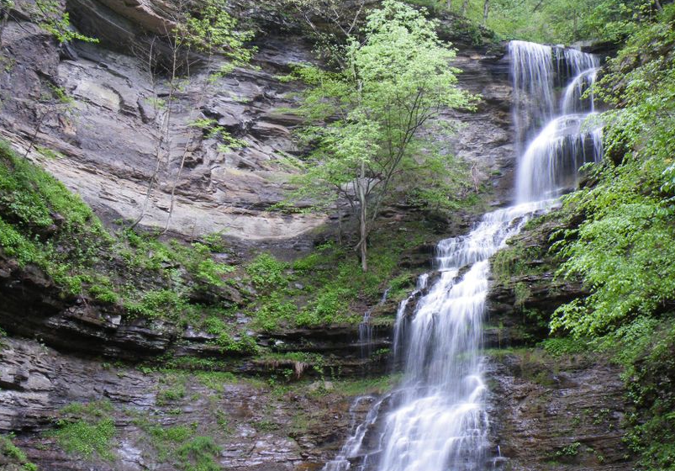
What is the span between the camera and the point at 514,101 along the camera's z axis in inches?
898

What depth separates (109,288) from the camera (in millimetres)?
14001

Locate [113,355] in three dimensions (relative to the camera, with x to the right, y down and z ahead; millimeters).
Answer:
(-5635, 3034, 13763)

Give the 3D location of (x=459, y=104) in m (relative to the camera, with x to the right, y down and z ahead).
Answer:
(3.98, -4.24, 17.27)

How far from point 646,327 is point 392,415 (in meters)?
6.24

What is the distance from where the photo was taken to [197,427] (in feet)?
43.1

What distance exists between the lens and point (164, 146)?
68.6 ft

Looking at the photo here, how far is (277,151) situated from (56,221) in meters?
10.3

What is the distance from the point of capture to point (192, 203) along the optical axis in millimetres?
19963

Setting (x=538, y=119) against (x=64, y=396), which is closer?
(x=64, y=396)

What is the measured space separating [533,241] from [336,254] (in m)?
7.40

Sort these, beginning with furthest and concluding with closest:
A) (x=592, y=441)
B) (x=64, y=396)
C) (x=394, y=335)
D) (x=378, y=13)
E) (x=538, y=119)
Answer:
(x=538, y=119), (x=378, y=13), (x=394, y=335), (x=64, y=396), (x=592, y=441)

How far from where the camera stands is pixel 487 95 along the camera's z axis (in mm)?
23289

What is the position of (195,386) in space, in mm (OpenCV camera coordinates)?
(-3736, 4002, 14266)

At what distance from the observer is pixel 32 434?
11181 millimetres

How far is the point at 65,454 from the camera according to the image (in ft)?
36.5

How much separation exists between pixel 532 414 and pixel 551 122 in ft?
45.8

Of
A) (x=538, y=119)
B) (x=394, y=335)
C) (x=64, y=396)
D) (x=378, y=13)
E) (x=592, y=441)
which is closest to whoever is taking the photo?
(x=592, y=441)

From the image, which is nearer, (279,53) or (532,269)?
(532,269)

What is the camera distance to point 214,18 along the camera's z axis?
2274 centimetres

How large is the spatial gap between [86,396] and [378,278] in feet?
30.2

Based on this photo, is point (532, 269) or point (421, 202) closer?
point (532, 269)

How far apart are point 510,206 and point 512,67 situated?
24.5ft
